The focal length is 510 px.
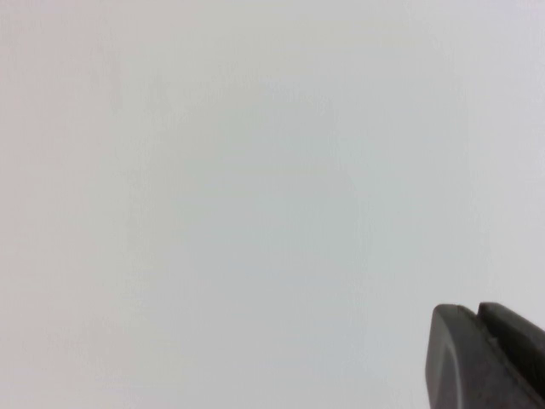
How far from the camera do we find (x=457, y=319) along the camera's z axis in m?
0.101

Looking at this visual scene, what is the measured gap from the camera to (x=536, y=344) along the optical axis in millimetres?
91

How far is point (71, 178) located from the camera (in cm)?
44.4

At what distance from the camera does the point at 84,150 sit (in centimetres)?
44.2

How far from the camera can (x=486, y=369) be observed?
8.3 centimetres

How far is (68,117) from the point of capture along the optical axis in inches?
17.29

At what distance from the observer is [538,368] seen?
0.086 metres

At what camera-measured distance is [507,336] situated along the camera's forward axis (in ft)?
0.312
